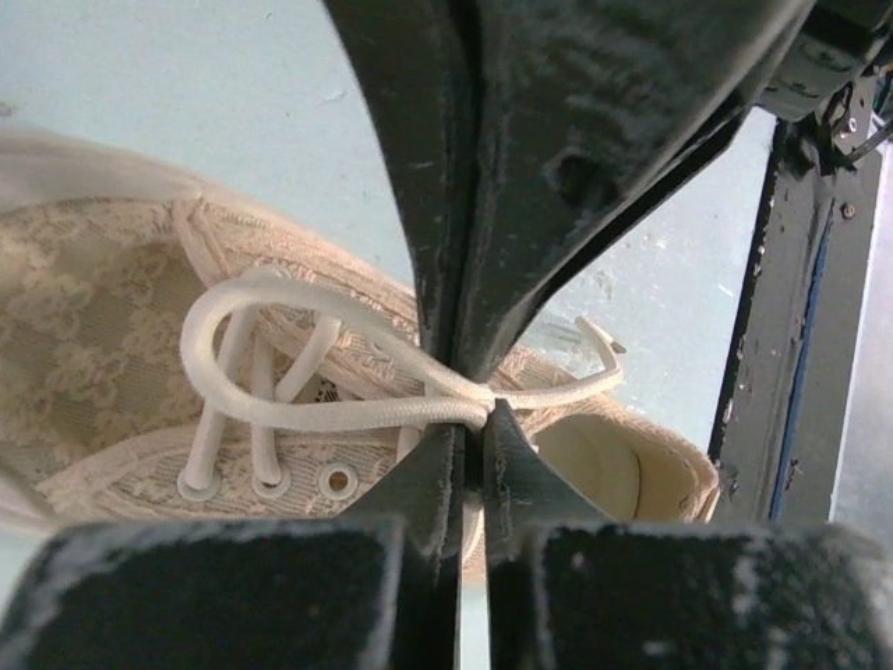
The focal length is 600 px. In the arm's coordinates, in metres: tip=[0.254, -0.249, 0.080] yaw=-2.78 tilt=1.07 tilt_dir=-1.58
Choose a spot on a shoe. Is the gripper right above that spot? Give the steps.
Shoe: pixel (71, 240)
Spot straight below the gripper: (361, 399)
Offset right in the picture ~ -0.086 m
Offset up in the picture ~ 0.037 m
Picture right, in the arm's axes = (cos(yaw), sin(yaw)) = (cos(-2.78), sin(-2.78)) = (-0.935, -0.354)
Picture up, in the arm's axes = (-sin(yaw), cos(yaw)) = (0.354, -0.935)
Move = offset right * picture right + offset up * picture up = -0.086 * (-0.935, -0.354) + 0.037 * (0.354, -0.935) = (0.094, -0.004) m
New position = tip + move = (0.254, -0.249) + (0.094, -0.004) = (0.348, -0.253) m
Length of the move = sqrt(0.094**2 + (-0.004)**2) = 0.094 m
Lined up (within 0.02 m)? 0.094 >= 0.02, so no
